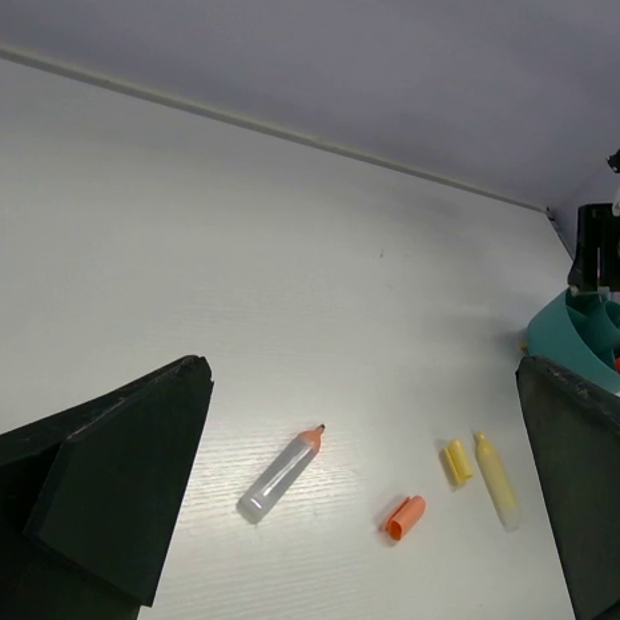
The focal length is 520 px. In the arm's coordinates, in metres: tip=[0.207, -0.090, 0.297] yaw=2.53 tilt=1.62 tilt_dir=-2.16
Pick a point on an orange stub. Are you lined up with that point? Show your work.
Orange stub: pixel (407, 514)
Spot straight below the gripper: (156, 594)
Gap right in the image ~ 0.186 m
Gap up in the image ~ 0.082 m
Image right, in the arm's axes = (cos(yaw), sin(yaw)) = (cos(2.53), sin(2.53)) = (-0.819, 0.574)
Image up, in the arm's axes = (-sin(yaw), cos(yaw)) = (-0.574, -0.819)
Move = gap right * image right + gap up * image up = 0.186 * (-0.819, 0.574) + 0.082 * (-0.574, -0.819) = (-0.199, 0.040) m
Target = tip + move = (0.207, -0.090) + (-0.199, 0.040) = (0.008, -0.050) m
Distance to move = sqrt((-0.199)**2 + 0.040**2) = 0.203 m
Lined up (within 0.02 m)? 0.203 >= 0.02, so no
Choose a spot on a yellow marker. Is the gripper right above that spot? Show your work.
Yellow marker: pixel (490, 463)
Spot straight below the gripper: (156, 594)
Gap right in the image ~ 0.299 m
Gap up in the image ~ 0.159 m
Image right, in the arm's axes = (cos(yaw), sin(yaw)) = (cos(2.53), sin(2.53)) = (-0.819, 0.574)
Image up, in the arm's axes = (-sin(yaw), cos(yaw)) = (-0.574, -0.819)
Move = gap right * image right + gap up * image up = 0.299 * (-0.819, 0.574) + 0.159 * (-0.574, -0.819) = (-0.336, 0.041) m
Target = tip + move = (0.207, -0.090) + (-0.336, 0.041) = (-0.129, -0.049) m
Distance to move = sqrt((-0.336)**2 + 0.041**2) = 0.338 m
Lined up (within 0.02 m)? 0.338 >= 0.02, so no
